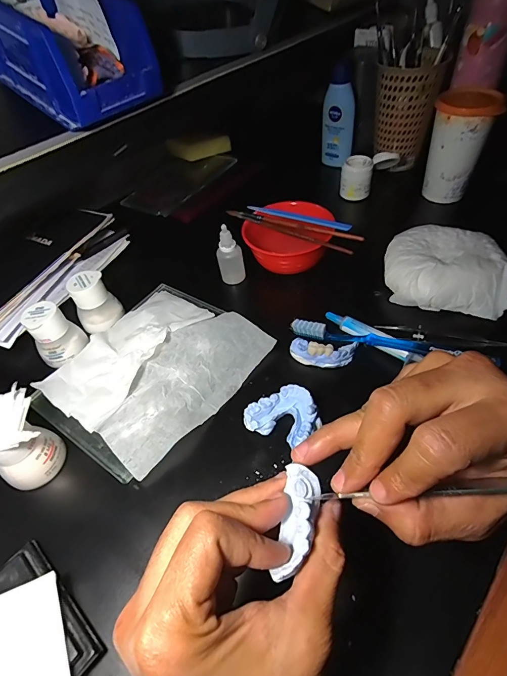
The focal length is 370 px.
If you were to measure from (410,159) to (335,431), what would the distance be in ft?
1.775

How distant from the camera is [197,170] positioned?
664mm

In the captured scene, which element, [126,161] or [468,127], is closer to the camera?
[468,127]

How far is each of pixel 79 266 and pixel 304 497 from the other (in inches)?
17.30

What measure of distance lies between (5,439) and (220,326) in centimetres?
20.5

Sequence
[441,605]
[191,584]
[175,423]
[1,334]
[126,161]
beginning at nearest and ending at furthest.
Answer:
1. [191,584]
2. [441,605]
3. [175,423]
4. [1,334]
5. [126,161]

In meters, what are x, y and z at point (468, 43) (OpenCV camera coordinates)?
(0.279, -0.383, 0.472)

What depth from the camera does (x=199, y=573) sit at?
148mm

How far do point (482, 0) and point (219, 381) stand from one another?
21.73 inches

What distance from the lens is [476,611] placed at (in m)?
0.231

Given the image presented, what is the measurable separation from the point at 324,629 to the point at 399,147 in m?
0.613

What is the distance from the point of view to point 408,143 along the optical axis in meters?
0.557

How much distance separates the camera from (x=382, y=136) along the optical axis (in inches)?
22.13

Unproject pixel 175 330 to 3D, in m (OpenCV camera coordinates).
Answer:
(-0.082, -0.008, 0.382)

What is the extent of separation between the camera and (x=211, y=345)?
375 millimetres

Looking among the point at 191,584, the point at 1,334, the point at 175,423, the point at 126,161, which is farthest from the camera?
the point at 126,161

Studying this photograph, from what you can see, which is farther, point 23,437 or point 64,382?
point 64,382

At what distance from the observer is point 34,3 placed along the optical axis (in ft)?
1.245

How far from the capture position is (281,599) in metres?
0.167

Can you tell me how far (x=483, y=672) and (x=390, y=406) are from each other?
0.179 m

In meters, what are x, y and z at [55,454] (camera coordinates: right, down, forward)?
(-0.171, 0.101, 0.317)

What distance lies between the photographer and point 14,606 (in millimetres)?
236

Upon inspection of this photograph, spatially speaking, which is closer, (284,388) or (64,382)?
(284,388)
